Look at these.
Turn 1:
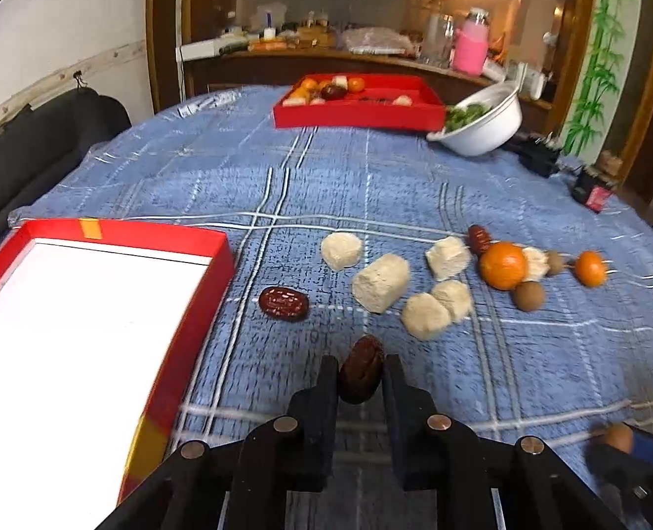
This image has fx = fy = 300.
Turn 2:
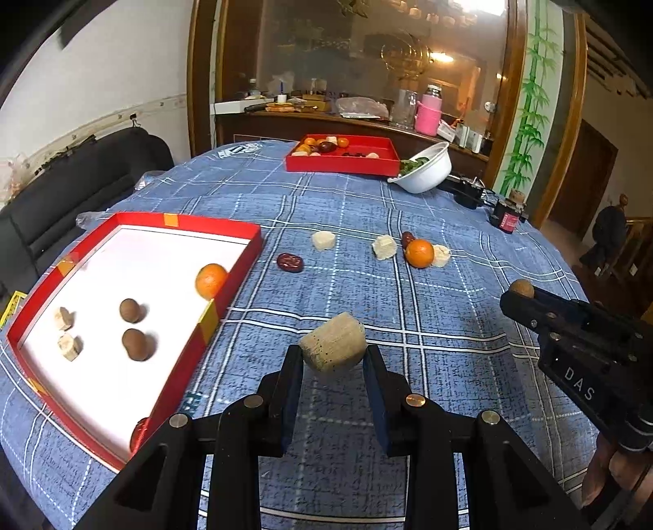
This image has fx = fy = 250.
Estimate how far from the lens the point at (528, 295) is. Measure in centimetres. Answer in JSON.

{"answer_cm": 13.9}

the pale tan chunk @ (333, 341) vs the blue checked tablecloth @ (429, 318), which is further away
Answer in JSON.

{"answer": "blue checked tablecloth"}

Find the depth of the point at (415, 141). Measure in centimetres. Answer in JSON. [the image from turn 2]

{"answer_cm": 69.3}

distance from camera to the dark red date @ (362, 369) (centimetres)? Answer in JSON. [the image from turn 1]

{"answer_cm": 11.6}

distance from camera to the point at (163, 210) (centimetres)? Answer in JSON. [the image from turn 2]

{"answer_cm": 32.5}

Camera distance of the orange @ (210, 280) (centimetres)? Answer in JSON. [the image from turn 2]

{"answer_cm": 19.6}

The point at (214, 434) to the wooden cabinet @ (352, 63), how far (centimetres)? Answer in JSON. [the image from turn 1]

{"answer_cm": 81.9}

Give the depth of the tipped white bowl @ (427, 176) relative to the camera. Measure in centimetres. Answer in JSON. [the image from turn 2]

{"answer_cm": 38.9}

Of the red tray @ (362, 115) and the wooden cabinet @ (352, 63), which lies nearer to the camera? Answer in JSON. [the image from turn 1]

{"answer": "red tray"}

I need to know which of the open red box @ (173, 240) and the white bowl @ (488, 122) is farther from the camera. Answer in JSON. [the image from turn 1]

{"answer": "white bowl"}

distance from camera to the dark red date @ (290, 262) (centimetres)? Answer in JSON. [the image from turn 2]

{"answer_cm": 24.7}

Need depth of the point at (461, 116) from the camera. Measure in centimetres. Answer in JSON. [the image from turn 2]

{"answer_cm": 69.7}

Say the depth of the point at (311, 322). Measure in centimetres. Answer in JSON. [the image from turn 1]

{"answer_cm": 17.0}

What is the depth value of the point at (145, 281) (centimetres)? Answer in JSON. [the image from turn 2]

{"answer_cm": 21.5}

